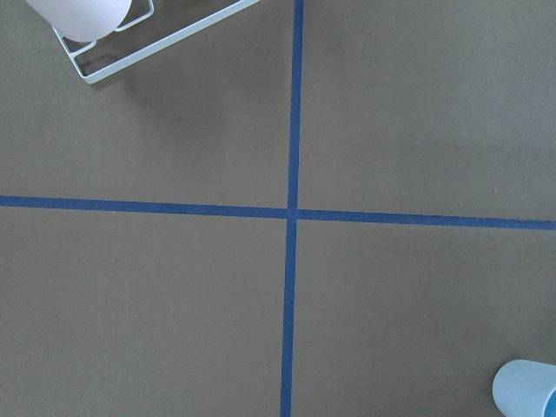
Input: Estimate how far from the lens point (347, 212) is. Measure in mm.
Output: roughly 400 millimeters
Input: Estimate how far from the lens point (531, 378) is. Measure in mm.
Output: roughly 359 millimeters
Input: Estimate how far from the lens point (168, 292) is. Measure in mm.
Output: roughly 382 millimeters
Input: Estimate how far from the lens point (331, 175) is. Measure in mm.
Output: roughly 403 millimeters
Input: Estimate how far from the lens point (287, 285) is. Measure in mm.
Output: roughly 390 millimeters
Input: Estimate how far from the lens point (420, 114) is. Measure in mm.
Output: roughly 416 millimeters
